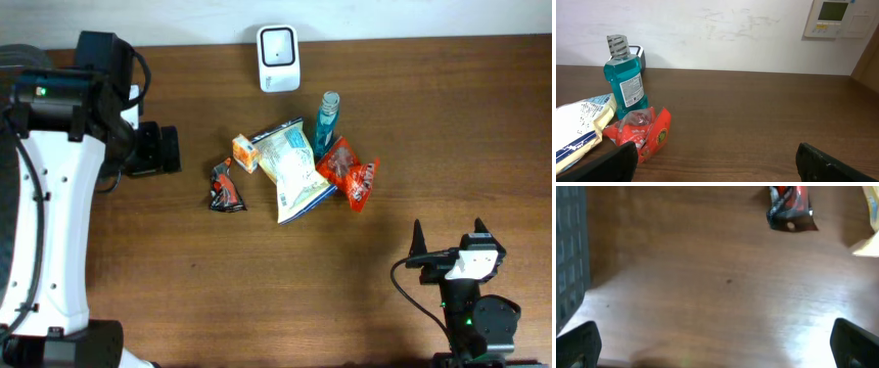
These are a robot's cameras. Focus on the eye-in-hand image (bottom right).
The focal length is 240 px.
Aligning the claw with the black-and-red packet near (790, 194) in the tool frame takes 10 cm to the right and 0 cm up.
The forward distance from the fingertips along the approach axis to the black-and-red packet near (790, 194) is 24 cm.
